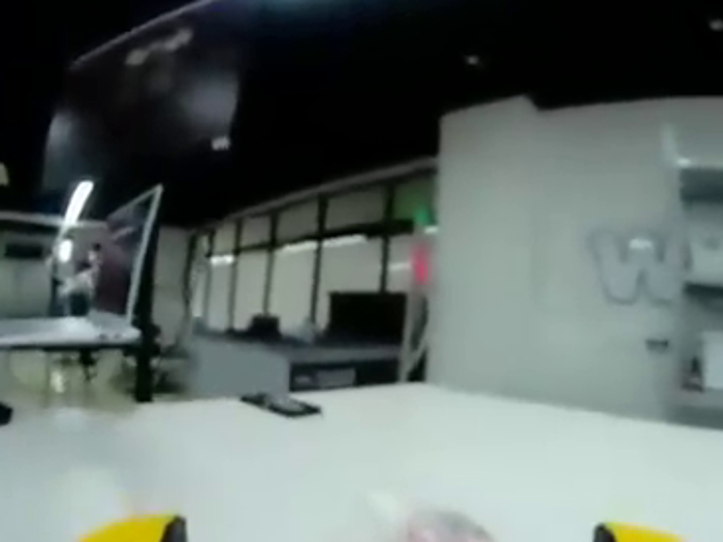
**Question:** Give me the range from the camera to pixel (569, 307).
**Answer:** Roughly 96.9 inches from the viewpoint.

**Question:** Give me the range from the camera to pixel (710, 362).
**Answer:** Roughly 61.0 inches from the viewpoint.

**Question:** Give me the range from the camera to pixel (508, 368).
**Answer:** Roughly 103.1 inches from the viewpoint.

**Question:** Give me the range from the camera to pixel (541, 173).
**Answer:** Roughly 107.0 inches from the viewpoint.

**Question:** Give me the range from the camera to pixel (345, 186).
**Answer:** Roughly 181.0 inches from the viewpoint.

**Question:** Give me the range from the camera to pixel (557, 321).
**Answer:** Roughly 98.0 inches from the viewpoint.

